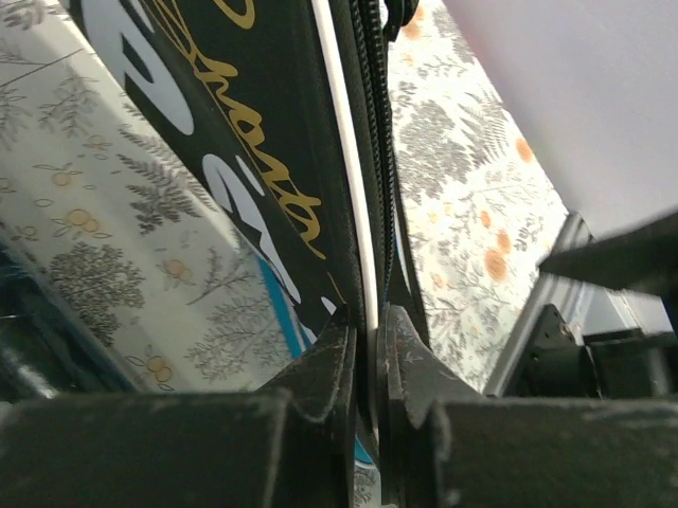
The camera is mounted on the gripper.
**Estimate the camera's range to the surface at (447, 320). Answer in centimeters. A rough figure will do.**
44 cm

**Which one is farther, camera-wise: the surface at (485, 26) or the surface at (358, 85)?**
the surface at (485, 26)

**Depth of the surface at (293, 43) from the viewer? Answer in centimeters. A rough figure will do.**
9 cm

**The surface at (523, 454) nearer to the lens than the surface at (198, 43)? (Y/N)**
Y

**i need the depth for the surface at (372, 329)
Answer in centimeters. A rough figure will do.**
12 cm

